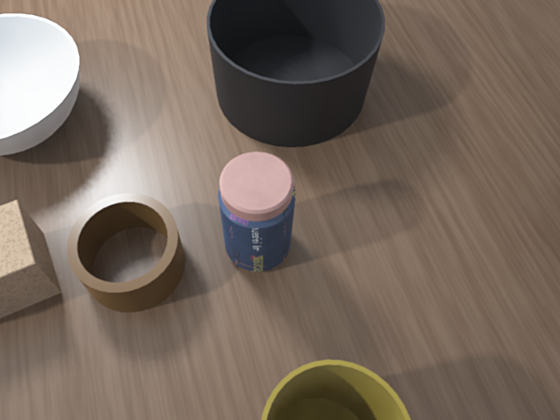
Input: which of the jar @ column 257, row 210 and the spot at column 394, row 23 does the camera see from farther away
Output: spot at column 394, row 23
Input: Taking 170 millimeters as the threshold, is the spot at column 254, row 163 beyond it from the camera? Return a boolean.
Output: True
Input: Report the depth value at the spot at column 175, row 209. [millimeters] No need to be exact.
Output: 496
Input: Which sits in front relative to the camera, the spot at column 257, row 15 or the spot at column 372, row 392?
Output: spot at column 372, row 392
